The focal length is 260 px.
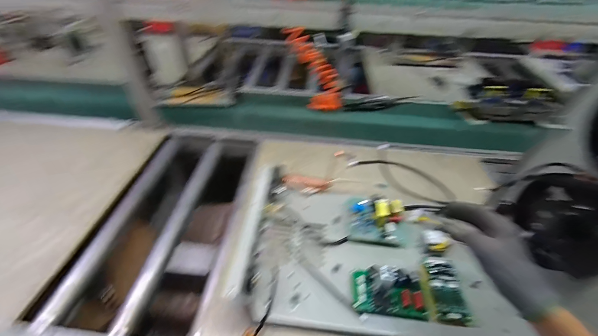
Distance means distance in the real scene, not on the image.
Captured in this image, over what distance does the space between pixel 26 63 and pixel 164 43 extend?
97.3cm

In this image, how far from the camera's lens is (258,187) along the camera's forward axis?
0.62m

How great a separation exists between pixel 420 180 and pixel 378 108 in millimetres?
409

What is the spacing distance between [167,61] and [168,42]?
2.88 inches

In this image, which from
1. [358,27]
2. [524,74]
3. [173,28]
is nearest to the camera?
[358,27]

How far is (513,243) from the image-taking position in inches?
13.81

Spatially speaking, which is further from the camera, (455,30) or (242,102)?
(242,102)

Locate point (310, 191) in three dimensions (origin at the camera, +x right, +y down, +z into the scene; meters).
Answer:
(0.028, 0.059, 0.674)

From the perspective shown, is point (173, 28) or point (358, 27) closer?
point (358, 27)

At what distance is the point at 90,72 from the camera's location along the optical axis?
136.3cm

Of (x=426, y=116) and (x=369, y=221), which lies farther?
(x=426, y=116)

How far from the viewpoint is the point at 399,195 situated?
0.73 meters

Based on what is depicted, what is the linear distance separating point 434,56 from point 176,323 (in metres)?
1.62

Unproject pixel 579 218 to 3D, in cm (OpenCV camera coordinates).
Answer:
(44.0, 7.9, 41.4)

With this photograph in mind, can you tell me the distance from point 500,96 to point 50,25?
2.16m

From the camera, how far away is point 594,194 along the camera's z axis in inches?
16.36

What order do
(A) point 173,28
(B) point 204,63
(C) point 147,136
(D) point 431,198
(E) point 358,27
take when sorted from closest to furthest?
(D) point 431,198 < (E) point 358,27 < (C) point 147,136 < (A) point 173,28 < (B) point 204,63

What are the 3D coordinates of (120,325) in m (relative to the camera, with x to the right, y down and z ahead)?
(-0.330, 0.291, 0.488)

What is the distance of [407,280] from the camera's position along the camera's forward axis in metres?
0.48

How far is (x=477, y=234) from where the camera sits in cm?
36.0

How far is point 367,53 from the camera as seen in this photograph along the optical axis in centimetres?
140.7

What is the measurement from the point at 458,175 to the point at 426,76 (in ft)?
2.00

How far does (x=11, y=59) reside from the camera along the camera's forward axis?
1.34 meters
